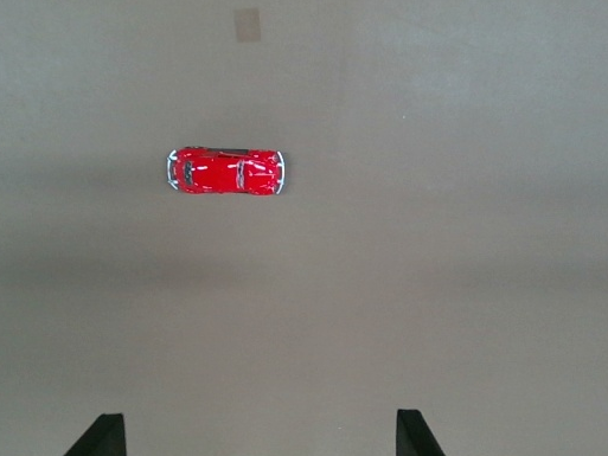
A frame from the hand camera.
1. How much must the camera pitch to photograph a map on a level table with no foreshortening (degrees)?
15
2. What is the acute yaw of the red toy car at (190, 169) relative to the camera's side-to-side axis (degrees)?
3
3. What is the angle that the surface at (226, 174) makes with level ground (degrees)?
2
